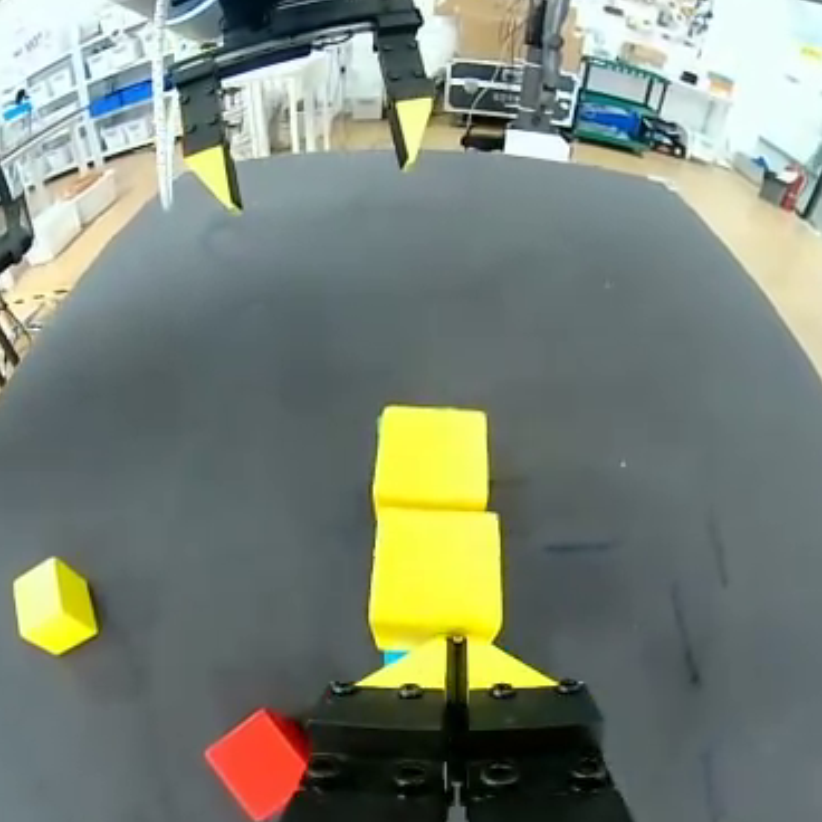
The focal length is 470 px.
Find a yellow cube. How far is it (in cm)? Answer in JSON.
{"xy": [432, 450], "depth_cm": 12.7}
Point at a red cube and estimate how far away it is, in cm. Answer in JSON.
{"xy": [260, 758], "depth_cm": 12.3}
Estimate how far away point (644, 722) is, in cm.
16.7
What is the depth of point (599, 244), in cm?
38.7
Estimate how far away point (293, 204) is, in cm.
39.1
